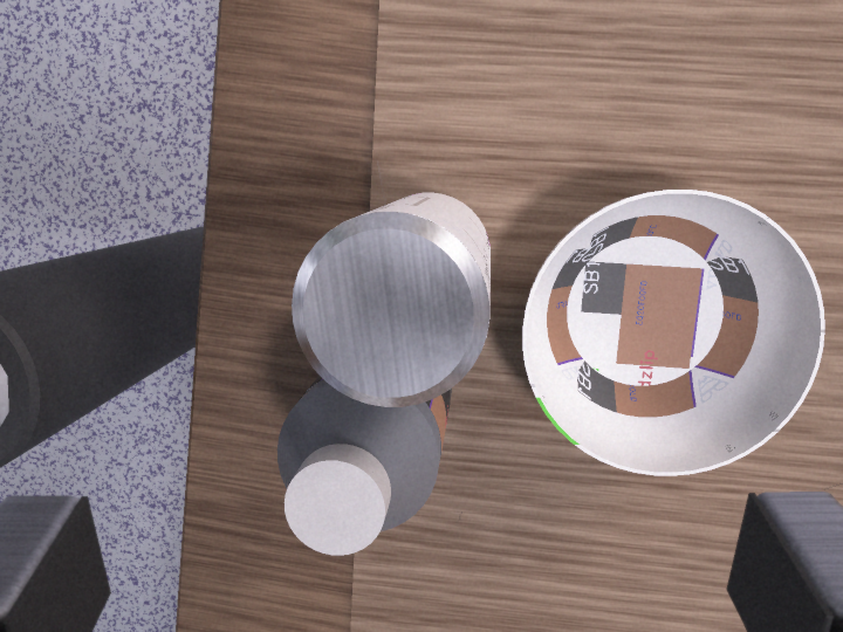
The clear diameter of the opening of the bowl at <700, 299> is 10 centimeters.
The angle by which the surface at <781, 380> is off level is 75 degrees.
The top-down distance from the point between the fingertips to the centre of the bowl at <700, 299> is 8 centimeters.
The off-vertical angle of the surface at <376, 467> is 2 degrees.
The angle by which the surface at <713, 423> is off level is 68 degrees.
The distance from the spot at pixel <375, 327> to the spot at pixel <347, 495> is 5 centimeters.
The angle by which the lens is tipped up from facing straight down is 13 degrees.
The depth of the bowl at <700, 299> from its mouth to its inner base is 5 centimeters.
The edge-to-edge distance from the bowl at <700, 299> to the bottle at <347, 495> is 3 centimeters.
